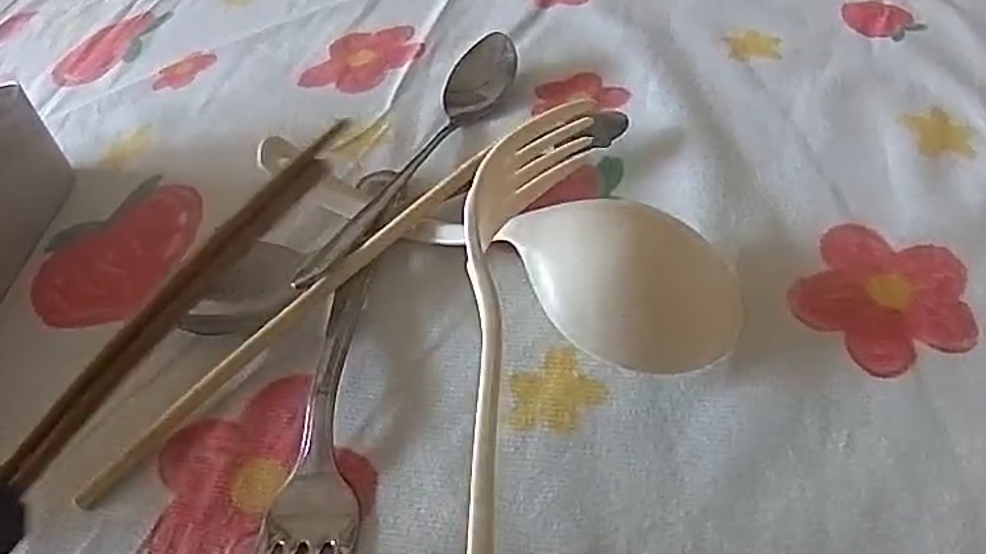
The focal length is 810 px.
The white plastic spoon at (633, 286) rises 25 mm from the tabletop.
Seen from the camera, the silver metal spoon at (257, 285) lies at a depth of 258 mm.
